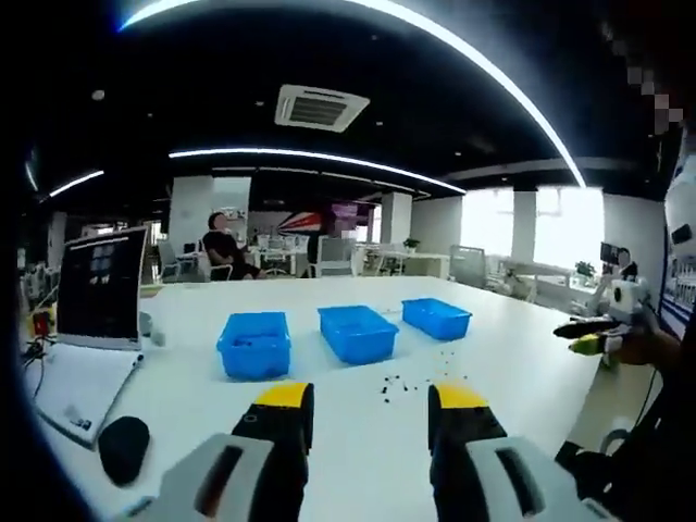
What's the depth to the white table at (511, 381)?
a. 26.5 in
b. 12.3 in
b
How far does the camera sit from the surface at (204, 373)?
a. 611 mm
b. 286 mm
b
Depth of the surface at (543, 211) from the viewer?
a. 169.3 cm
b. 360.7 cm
b
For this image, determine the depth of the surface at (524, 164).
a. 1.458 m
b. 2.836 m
b
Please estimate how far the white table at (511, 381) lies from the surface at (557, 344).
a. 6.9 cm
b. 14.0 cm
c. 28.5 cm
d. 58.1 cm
c
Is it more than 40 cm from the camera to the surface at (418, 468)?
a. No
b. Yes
a
